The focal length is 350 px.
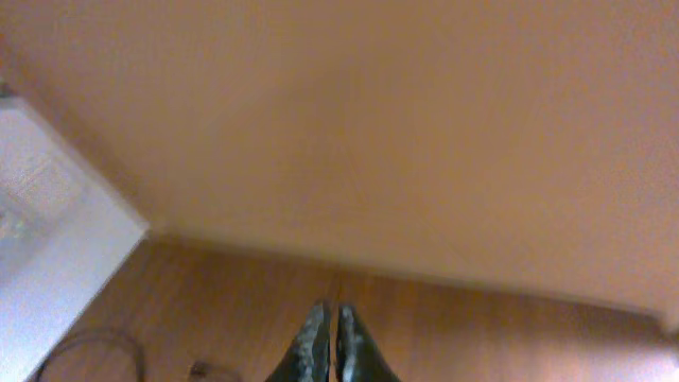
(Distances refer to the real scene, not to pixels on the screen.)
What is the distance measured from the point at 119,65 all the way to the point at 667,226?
589 millimetres

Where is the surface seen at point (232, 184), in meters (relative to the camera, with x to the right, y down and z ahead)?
(-0.146, -0.008, 0.485)

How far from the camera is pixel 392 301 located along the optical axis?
48.5cm

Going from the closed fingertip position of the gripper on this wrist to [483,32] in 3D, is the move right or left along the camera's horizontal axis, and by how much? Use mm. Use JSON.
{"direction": "right", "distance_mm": 105}

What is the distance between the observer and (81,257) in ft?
1.822

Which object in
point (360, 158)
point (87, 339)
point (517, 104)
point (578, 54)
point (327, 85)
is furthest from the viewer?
point (87, 339)

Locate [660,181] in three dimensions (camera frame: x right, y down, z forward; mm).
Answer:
(278, -7, 293)

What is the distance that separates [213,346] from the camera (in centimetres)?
48.3

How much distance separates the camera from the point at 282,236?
21.45 inches

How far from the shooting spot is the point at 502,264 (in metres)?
0.438

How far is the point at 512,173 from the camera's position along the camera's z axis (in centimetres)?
32.9

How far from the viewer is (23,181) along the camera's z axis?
1.536 ft

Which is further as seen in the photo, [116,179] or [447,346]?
[116,179]

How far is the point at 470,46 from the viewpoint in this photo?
25.4cm

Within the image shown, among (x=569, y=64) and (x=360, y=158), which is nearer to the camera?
(x=569, y=64)

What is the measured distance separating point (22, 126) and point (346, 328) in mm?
594

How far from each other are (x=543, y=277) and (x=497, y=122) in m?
0.250

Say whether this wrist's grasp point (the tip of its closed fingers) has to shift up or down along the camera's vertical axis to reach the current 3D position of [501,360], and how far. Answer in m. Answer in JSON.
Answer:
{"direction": "down", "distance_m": 0.168}

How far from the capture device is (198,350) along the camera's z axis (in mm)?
484

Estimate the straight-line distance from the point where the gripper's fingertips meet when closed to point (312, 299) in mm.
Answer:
436

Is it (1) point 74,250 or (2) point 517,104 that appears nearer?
(2) point 517,104

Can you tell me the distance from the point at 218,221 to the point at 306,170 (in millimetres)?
238

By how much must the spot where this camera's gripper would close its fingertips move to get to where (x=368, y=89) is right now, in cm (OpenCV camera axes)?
(2.9, -12.4, 21.2)

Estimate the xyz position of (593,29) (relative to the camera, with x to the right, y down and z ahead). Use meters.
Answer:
(0.170, -0.106, 0.225)

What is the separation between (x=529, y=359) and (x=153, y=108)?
21.32 inches

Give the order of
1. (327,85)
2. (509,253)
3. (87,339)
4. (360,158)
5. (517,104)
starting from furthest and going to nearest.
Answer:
1. (87,339)
2. (509,253)
3. (360,158)
4. (327,85)
5. (517,104)
